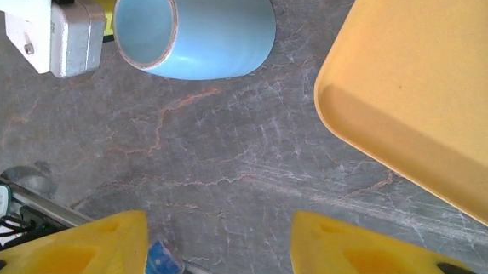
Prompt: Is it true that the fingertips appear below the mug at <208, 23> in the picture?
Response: Yes.

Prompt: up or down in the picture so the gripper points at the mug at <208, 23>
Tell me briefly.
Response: Up from the camera's view.

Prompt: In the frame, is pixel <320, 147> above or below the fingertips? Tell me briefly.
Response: Pixel <320, 147> appears above the fingertips in the frame.

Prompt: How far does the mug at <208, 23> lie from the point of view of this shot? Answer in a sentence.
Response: It's about 0.21 meters away.

